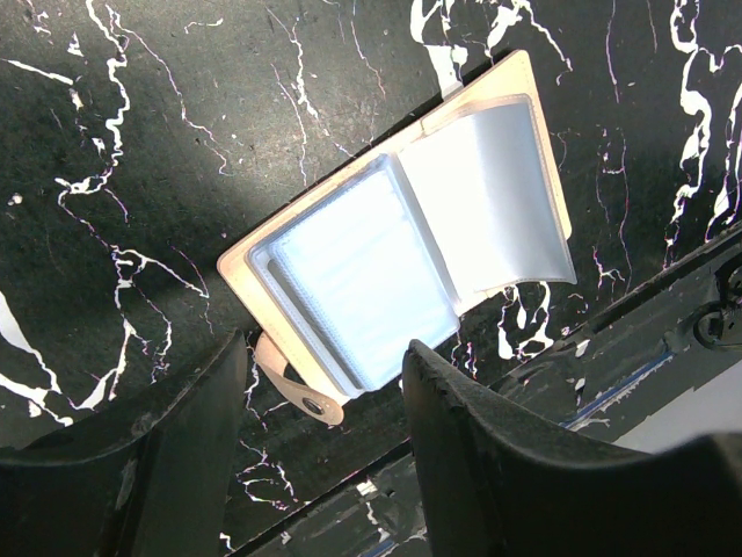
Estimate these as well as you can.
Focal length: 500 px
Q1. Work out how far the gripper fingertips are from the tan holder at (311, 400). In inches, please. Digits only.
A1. 4.0

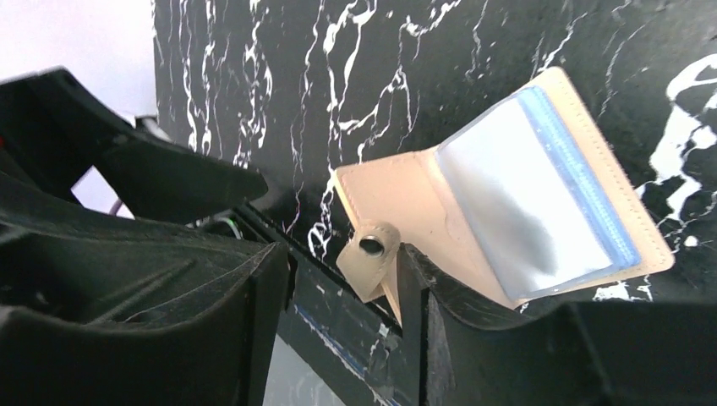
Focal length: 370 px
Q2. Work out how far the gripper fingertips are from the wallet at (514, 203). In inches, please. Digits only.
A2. 3.7

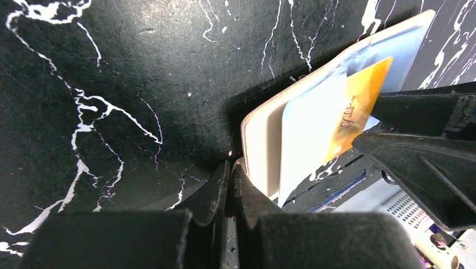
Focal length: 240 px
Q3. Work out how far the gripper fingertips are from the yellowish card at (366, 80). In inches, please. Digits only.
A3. 3.9

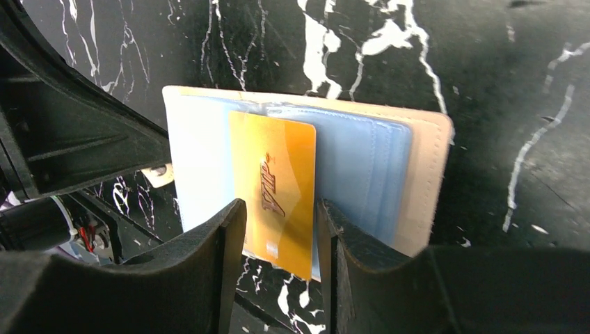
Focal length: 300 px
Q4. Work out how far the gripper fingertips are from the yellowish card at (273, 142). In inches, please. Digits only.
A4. 1.2

